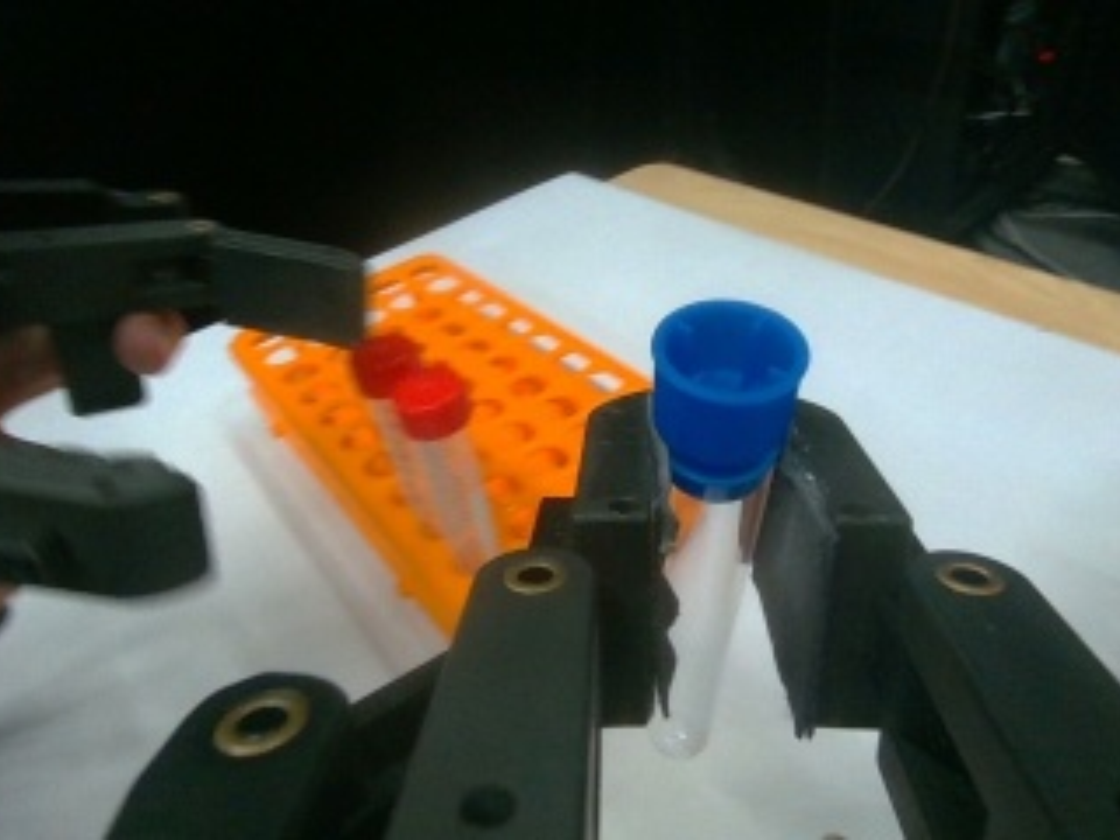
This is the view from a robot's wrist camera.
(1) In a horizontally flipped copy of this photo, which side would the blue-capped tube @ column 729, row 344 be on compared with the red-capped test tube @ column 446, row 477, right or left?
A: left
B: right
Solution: A: left
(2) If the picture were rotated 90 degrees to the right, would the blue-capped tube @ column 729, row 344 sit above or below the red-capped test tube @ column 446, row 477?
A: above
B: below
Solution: B: below
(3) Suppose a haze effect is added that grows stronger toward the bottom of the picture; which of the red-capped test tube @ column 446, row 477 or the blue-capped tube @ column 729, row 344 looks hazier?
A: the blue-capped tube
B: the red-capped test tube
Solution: B: the red-capped test tube
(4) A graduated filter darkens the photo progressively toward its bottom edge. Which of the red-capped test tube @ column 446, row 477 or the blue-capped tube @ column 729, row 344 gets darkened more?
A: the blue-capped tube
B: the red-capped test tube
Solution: B: the red-capped test tube
